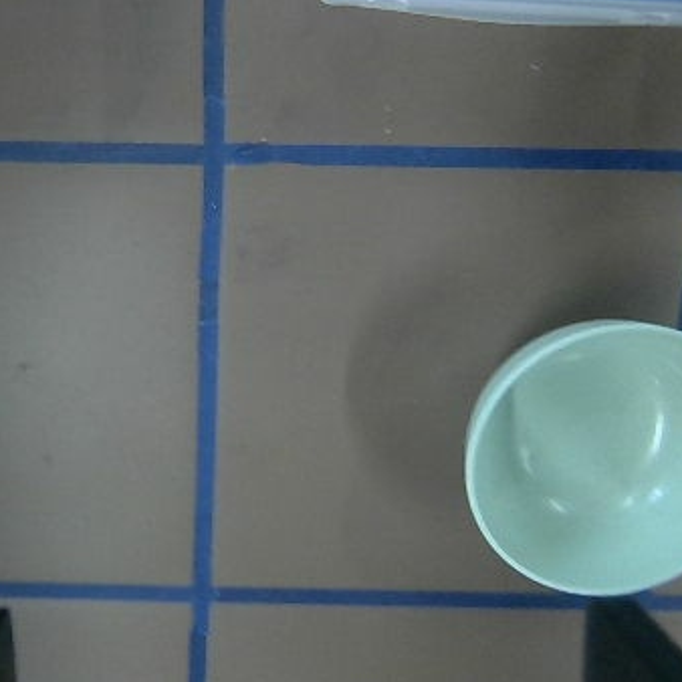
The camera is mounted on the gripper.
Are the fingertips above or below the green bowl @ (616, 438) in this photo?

Below.

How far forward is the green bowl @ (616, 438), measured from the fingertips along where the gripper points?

31.3 centimeters.

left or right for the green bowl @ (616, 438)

Right.

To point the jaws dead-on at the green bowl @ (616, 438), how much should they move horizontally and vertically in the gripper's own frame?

18.7 centimeters right and 4.9 centimeters down.

